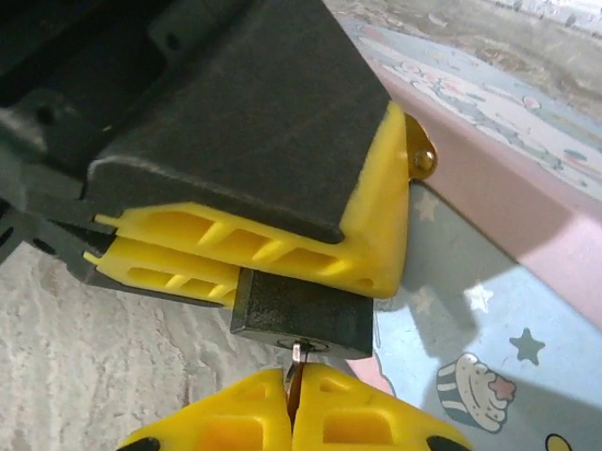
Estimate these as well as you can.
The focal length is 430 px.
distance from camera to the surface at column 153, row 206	6.1 cm
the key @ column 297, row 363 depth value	9.0 cm
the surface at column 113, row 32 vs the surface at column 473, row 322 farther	the surface at column 473, row 322
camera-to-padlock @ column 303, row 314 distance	8.8 cm
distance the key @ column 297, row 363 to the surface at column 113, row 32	7.1 cm
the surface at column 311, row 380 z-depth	8.3 cm
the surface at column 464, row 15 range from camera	46.8 cm
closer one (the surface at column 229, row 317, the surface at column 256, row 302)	the surface at column 256, row 302
